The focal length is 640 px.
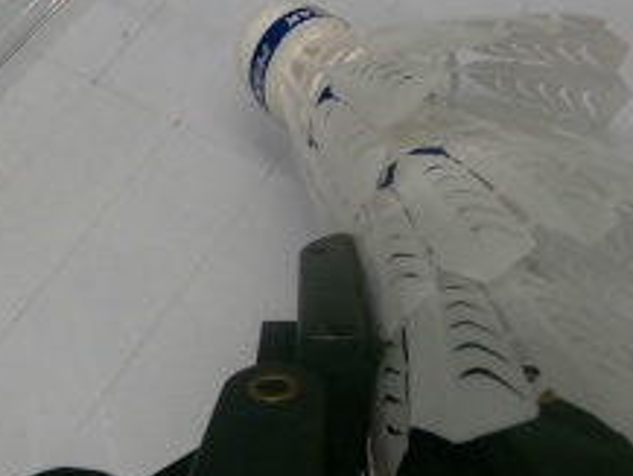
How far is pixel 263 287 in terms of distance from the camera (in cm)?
13.9

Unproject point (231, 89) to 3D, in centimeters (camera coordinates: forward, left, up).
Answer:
(16.6, 2.2, 3.8)

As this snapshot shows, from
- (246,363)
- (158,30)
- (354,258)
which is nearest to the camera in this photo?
(354,258)

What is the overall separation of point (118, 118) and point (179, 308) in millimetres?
58

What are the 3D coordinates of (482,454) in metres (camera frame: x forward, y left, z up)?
(0.063, -0.017, -0.022)

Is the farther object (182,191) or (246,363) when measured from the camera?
(182,191)

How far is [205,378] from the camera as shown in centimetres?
13.1

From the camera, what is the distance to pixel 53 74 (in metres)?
0.178

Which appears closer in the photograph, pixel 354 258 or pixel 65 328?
pixel 354 258

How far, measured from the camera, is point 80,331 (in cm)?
14.1

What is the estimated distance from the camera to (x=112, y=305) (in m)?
0.142

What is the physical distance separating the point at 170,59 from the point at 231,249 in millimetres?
62

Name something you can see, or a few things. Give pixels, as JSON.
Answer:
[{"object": "white shuttlecock", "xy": [459, 173]}]

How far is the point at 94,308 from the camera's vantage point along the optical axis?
0.143 meters

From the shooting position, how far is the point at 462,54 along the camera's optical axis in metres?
0.144

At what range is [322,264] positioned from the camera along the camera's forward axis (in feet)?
0.310

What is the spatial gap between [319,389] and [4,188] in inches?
4.95

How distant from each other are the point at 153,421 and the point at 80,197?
0.061 m
